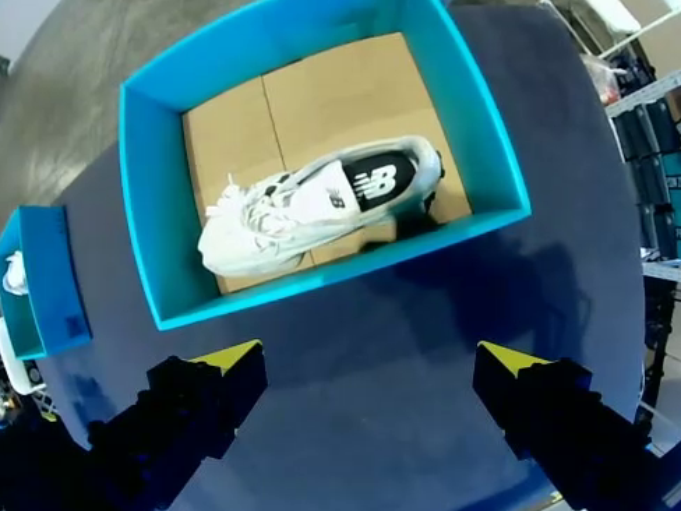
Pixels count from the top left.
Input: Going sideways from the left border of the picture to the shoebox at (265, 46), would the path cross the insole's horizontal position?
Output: No.
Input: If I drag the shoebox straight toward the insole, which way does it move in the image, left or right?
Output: Right.
